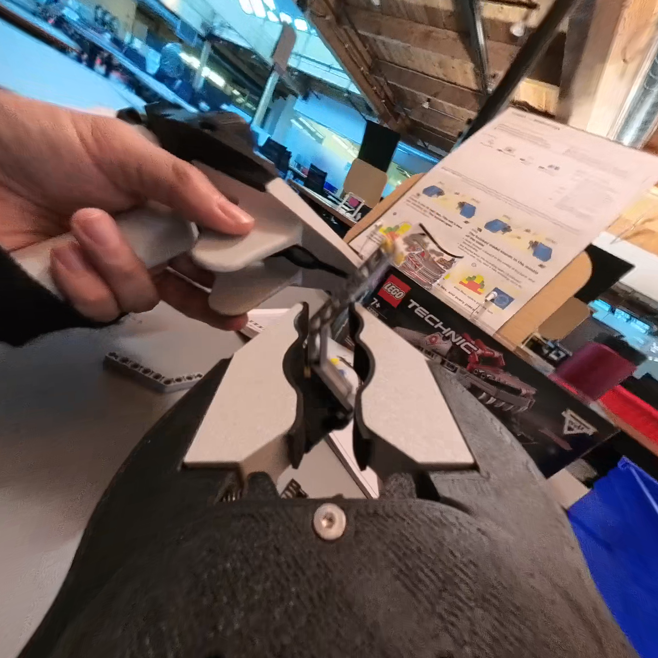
[request] The motor-and-beam assembly seen at [329, 370] vs point [291, 427], which is nearer the lens?
[reply] Point [291, 427]
[request] Point [255, 131] is how far from the camera?
[reply] 15.9 feet
[request] How far is point [561, 348] from where the picture was taken?
[reply] 6.9 feet
[request] Find the distance between point [590, 129] and the camera.
[reply] 10.2 feet
[request] The motor-and-beam assembly seen at [329, 370] is how far from point [255, 131]?
[reply] 19.7 feet
[request] Give the depth of point [44, 501] relative to the camera.
[reply] 0.4 feet
